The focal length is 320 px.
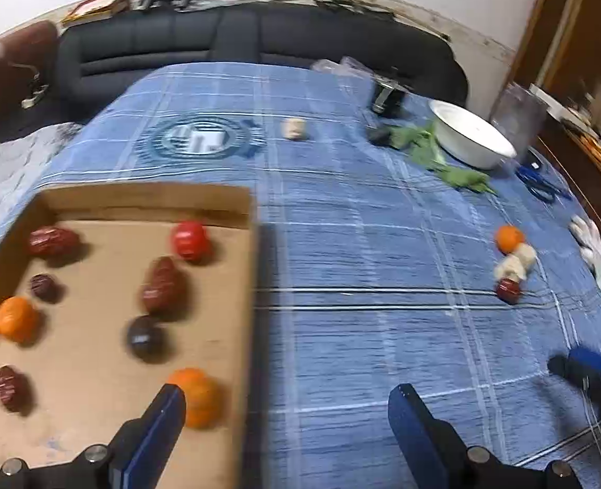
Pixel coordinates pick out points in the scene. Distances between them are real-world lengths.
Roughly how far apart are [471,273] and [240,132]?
0.297 metres

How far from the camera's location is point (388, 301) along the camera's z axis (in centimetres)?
23.1

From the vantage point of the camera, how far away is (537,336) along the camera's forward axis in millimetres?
234

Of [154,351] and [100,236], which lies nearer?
[154,351]

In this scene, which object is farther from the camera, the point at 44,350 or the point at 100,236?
the point at 100,236

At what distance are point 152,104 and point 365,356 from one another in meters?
0.437

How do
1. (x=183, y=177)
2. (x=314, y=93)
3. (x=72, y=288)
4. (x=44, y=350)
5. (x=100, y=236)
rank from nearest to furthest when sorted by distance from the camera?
(x=44, y=350) < (x=72, y=288) < (x=100, y=236) < (x=183, y=177) < (x=314, y=93)

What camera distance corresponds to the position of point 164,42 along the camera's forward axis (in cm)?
100.9

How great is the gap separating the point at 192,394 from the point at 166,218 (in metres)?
0.153

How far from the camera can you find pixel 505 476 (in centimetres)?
5.3

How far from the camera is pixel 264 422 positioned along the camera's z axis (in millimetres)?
157

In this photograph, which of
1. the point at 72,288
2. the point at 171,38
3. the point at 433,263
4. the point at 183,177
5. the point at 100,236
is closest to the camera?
the point at 72,288

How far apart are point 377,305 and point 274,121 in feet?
0.933

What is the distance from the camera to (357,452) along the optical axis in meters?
0.153

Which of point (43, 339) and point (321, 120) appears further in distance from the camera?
point (321, 120)

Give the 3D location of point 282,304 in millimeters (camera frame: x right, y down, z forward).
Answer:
(-12, 41, 214)

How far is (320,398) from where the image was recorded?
172 millimetres

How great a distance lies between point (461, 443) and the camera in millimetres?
69

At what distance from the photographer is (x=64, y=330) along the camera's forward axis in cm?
16.6

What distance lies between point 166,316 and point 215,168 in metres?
0.167

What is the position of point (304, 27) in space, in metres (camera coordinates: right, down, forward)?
(0.028, -0.847, 1.037)

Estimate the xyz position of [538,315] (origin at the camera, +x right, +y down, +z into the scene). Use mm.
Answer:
(240, 58, 252)

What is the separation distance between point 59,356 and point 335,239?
0.225 m
